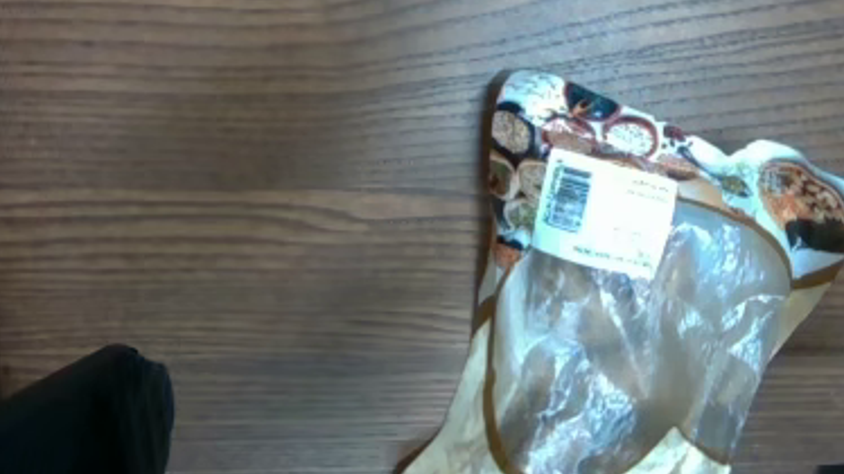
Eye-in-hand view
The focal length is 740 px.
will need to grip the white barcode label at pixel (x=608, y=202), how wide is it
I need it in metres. 0.048
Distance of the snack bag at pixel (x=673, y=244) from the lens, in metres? 0.272
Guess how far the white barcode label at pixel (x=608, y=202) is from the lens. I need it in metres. 0.271
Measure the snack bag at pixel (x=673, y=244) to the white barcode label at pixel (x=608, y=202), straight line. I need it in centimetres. 2.9
